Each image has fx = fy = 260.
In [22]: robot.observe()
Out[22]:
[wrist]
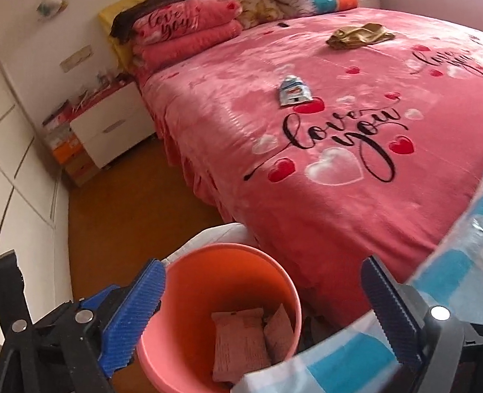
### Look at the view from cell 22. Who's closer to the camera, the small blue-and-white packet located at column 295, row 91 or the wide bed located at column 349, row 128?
Pretty sure it's the wide bed.

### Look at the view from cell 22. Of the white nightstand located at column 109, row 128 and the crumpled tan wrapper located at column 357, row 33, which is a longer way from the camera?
the white nightstand

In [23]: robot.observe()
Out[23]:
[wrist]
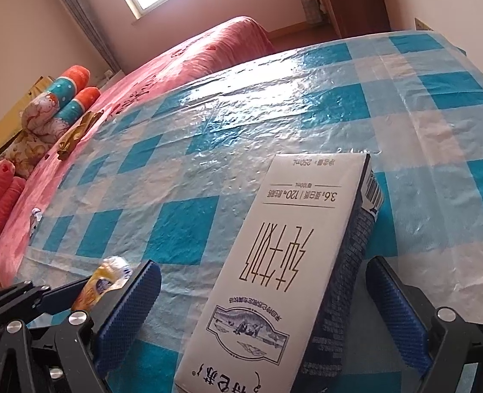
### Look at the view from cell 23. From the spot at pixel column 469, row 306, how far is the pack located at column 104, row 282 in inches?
Roughly 8.3 inches.

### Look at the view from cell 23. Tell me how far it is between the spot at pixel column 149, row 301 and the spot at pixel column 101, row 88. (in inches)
Looks like 110.9 inches.

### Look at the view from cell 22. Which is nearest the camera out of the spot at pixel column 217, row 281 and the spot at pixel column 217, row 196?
The spot at pixel column 217, row 281, I think.

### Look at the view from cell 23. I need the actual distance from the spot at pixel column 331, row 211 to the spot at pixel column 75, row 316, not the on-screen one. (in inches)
They're about 4.2 inches apart.

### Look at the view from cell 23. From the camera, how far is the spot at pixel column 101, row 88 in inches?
Estimated at 89.1 inches.

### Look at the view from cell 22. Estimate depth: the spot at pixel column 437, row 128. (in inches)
It's 16.6 inches away.

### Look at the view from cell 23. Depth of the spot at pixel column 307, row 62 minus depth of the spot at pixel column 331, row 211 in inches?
Something like 6.7 inches.

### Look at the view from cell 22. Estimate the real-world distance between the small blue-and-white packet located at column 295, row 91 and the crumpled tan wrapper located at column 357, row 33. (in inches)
Looks like 21.7 inches.

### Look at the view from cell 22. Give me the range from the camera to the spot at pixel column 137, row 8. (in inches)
Estimated at 46.4 inches.

